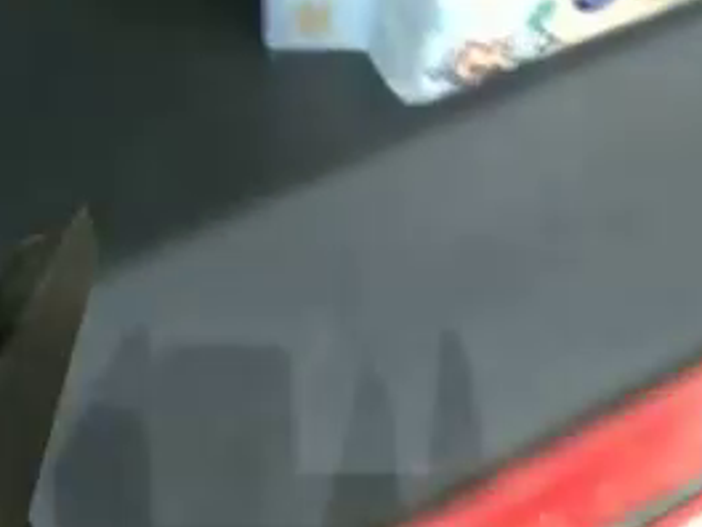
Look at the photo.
- From the camera, how far is the spot at pixel 514,161?
- 34.3 centimeters.
- Tell me the distance from the viewpoint to the spot at pixel 243,110.
- 35.4 centimeters.
- Find which of the spot at pixel 91,113 and the spot at pixel 698,328 lies farther from the camera.
- The spot at pixel 91,113.
- Compute the depth of the spot at pixel 155,291 in camera coordinates.
- 31.2 centimeters.
- What's the depth to the spot at pixel 336,113?
- 35.4 centimeters.
- Work out how far the spot at pixel 354,91 is from the camera's viewpoint.
- 35.9 centimeters.
- Measure how far the spot at pixel 155,291 and the spot at pixel 698,328 are from each other.
- 19.2 centimeters.
